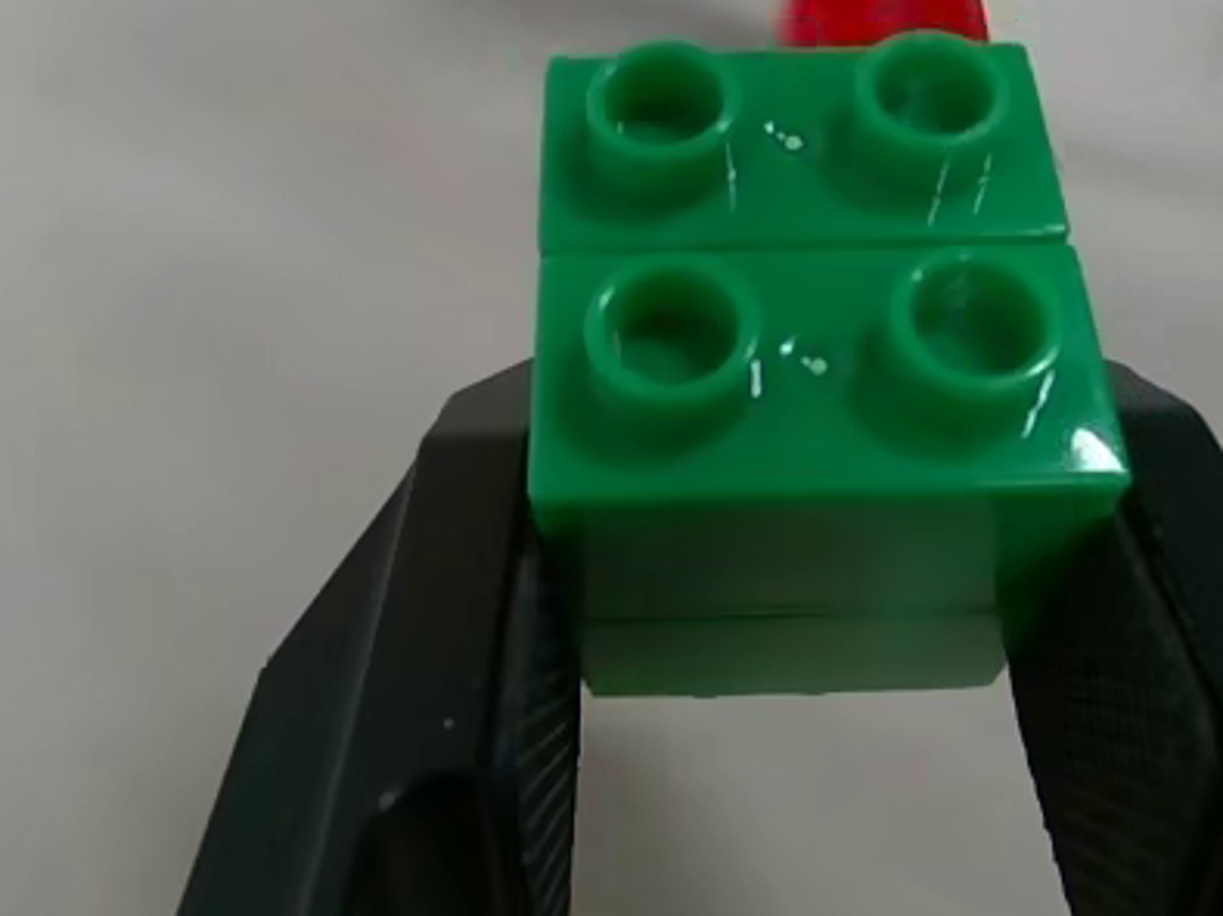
### For the green cube, is its width over 0.08m?
no

### Need depth of the green cube from the camera.
about 0.073m

